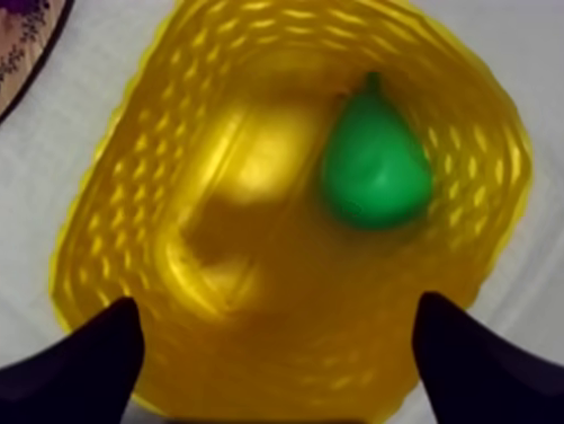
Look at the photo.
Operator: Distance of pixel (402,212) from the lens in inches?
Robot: 9.5
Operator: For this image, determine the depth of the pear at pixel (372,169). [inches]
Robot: 9.2
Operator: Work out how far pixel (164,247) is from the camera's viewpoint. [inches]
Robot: 10.2
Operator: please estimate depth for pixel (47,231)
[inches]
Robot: 10.9
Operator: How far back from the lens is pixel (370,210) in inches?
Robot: 9.5
